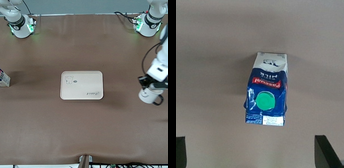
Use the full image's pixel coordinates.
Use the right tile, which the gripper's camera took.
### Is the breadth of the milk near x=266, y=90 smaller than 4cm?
Nope

